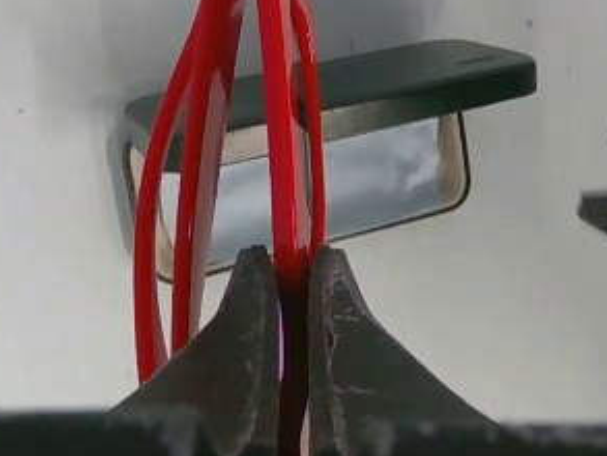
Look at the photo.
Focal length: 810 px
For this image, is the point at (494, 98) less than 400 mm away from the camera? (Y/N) Y
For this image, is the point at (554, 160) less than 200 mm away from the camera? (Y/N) N
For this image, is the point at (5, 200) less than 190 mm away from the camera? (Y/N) N
